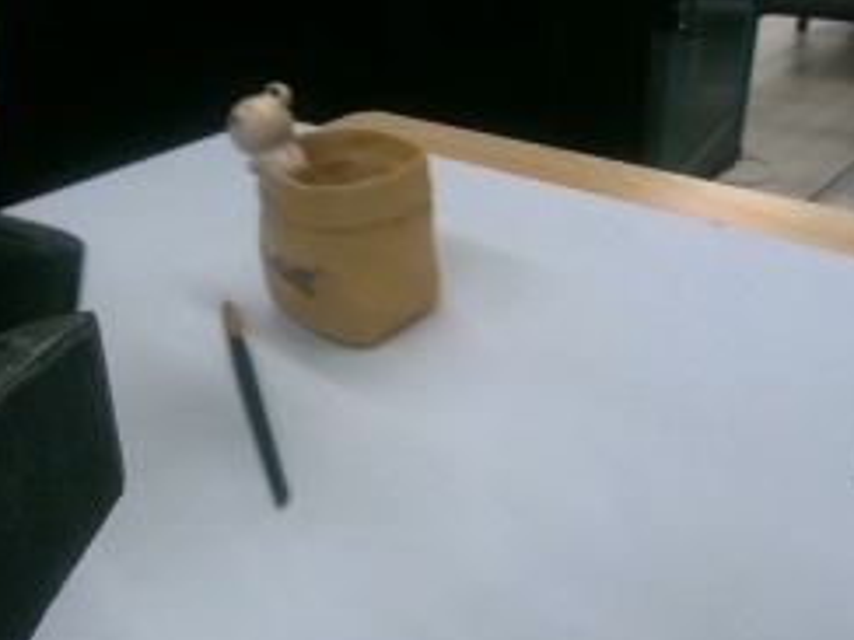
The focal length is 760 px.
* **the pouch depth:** 31.0 cm
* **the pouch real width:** 7.5 cm
